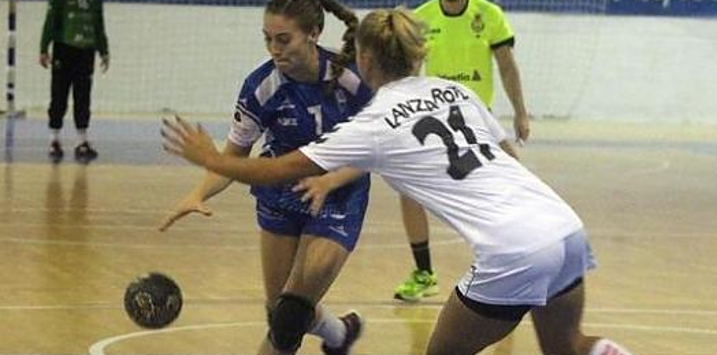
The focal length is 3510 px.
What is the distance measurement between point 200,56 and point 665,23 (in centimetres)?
736

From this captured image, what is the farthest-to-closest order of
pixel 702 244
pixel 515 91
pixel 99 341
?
pixel 702 244 > pixel 515 91 > pixel 99 341

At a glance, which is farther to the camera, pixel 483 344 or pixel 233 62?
pixel 233 62

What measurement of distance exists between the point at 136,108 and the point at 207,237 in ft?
79.1

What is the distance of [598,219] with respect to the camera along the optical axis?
28602 millimetres

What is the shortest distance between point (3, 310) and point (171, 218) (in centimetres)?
610

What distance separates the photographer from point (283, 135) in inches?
535

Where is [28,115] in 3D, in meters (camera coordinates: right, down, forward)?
(-4.47, -0.83, 47.46)

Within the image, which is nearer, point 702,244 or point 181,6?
point 702,244

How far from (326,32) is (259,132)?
121ft

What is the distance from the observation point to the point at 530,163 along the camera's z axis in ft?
126

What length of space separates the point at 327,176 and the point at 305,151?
1183 millimetres

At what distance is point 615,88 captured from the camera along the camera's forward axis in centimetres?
5212

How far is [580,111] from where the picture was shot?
52.1 metres

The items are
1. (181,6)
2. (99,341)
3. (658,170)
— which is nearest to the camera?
(99,341)

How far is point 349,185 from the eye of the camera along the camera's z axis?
44.0 ft

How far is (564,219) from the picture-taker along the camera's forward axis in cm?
1129

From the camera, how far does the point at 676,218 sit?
29137 mm

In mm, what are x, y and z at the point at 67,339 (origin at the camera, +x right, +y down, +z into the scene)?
(-1403, 779, 16943)

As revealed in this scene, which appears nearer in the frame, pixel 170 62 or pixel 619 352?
pixel 619 352

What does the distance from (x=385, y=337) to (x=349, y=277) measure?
412 centimetres

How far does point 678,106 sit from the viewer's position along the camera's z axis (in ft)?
173

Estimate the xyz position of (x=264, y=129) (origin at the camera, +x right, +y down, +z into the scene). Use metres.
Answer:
(-0.36, -0.19, 13.62)
